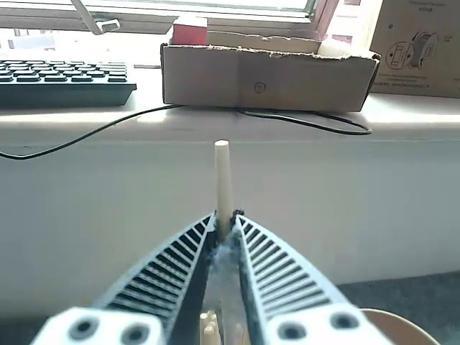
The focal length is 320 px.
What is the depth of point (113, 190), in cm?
32.5
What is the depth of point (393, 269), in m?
0.479
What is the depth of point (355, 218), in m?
0.409
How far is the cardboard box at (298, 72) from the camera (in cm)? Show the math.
Actual size ≈ 17.9 cm
Opposite edges: (162, 66), (373, 76)
Size in the image = √((373 - 162)² + (76 - 66)²) = 211 px
Depth = focal length · actual size / size in the image = 320 · 17.9 / 211 = 27.1 cm
